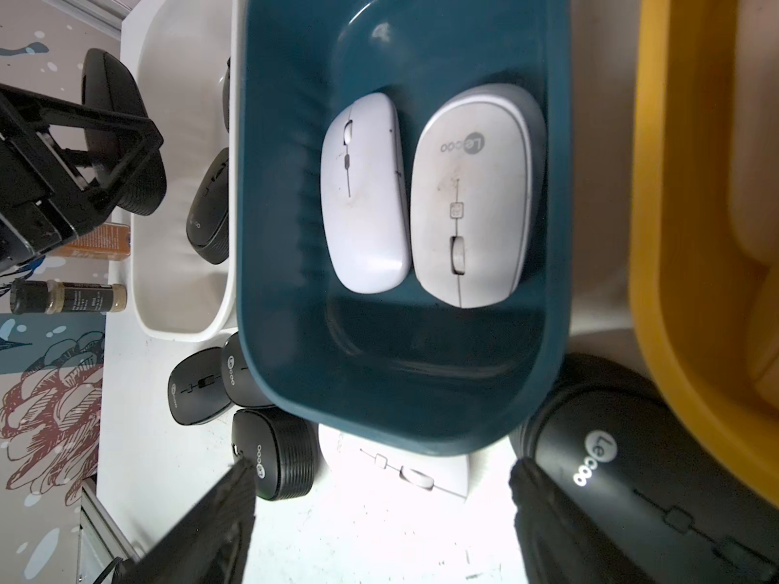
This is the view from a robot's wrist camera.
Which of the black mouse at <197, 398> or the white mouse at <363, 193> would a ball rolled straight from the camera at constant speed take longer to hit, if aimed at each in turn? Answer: the black mouse
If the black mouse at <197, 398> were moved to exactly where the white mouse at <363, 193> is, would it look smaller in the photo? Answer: no
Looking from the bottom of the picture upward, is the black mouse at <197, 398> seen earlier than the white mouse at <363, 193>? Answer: yes
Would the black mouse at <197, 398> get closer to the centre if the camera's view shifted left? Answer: yes
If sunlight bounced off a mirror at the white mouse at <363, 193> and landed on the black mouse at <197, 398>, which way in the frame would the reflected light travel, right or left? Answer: left
